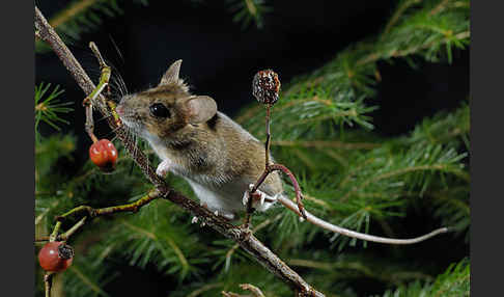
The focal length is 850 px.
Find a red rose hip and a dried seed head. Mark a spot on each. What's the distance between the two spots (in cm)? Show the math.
Red rose hip: at (55, 257), depth: about 28.1 cm
Dried seed head: at (266, 86), depth: about 28.2 cm
Offset across the image: about 8.9 cm
Depth offset = 28.2 - 28.1 = 0.1 cm
Straight-line distance = sqrt(offset across the image^2 + depth offset^2) = sqrt(8.9^2 + 0.1^2) = 8.9 cm
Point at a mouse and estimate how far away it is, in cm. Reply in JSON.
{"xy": [212, 153], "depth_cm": 35.8}
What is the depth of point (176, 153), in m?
0.352
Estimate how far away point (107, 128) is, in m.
0.315
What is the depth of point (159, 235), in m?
0.419
